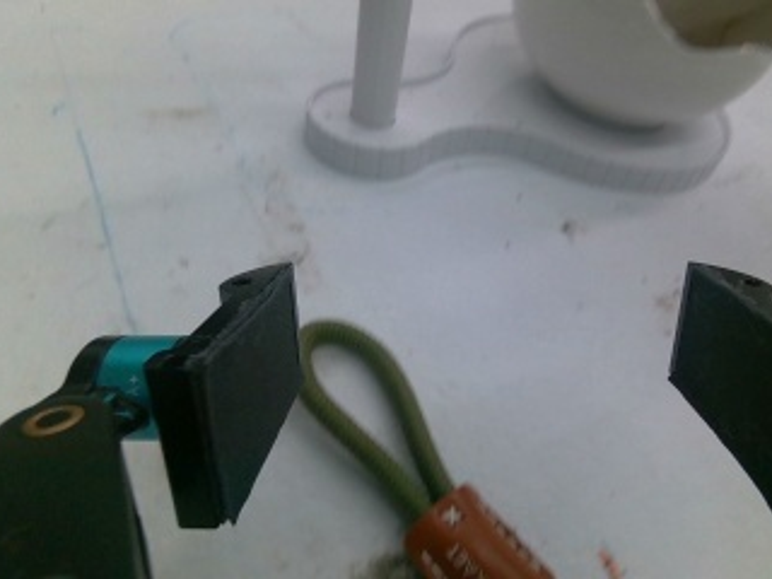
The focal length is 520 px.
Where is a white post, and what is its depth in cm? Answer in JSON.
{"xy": [382, 30], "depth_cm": 19.9}
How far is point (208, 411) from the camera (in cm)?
6.9
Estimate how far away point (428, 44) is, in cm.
30.1
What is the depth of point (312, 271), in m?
0.18
